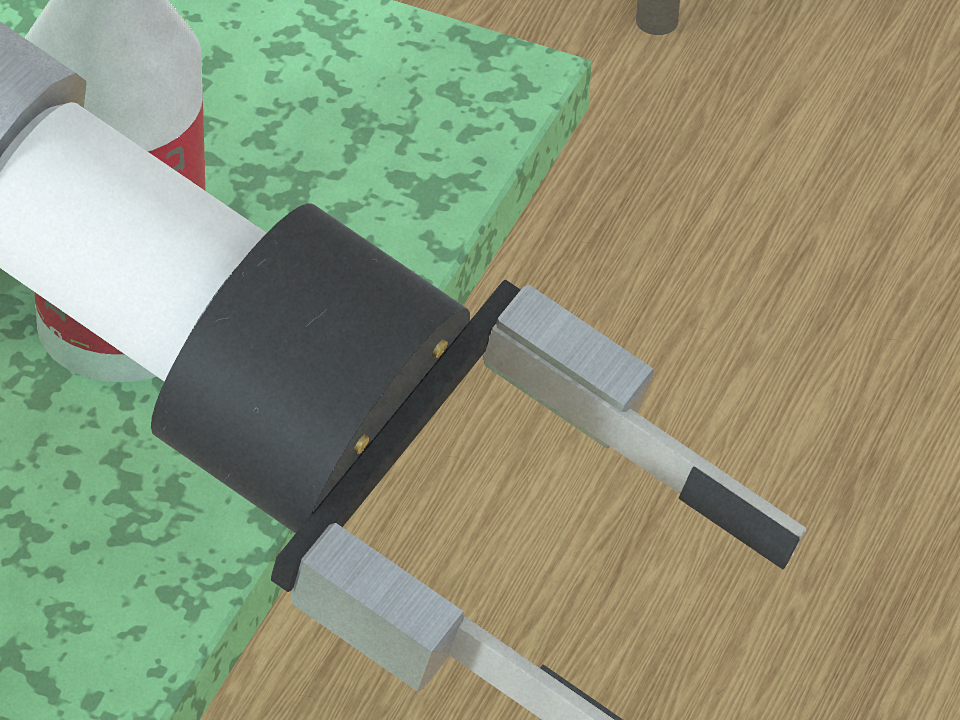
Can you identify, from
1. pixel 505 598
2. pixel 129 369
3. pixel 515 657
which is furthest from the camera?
pixel 505 598

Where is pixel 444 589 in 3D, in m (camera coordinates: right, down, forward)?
(-0.020, 0.131, 2.383)

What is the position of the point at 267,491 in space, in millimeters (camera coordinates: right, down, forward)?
(-52, 32, 1012)

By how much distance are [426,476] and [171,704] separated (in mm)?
971

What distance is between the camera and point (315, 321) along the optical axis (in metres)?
1.000

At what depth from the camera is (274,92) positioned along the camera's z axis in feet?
5.616

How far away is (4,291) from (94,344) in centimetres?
6.4

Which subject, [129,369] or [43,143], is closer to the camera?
[43,143]

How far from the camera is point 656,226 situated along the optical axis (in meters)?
2.603

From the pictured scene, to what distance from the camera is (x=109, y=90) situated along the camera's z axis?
1.493 meters

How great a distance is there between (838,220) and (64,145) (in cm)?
161.8

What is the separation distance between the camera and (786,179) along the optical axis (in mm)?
2636

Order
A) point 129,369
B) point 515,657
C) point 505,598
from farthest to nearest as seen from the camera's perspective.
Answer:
point 505,598 → point 129,369 → point 515,657

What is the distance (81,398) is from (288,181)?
145 millimetres

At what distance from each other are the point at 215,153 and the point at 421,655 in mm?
714

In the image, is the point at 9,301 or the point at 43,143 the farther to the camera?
the point at 9,301

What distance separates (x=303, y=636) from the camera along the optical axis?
2355 millimetres

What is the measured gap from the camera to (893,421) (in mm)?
2487

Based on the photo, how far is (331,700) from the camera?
2323 mm

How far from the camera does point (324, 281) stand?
39.60 inches

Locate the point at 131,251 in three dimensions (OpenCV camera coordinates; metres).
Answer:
(-0.085, -0.027, 1.018)

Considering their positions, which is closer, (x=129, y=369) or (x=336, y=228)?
(x=336, y=228)

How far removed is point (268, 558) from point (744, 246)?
3.601ft
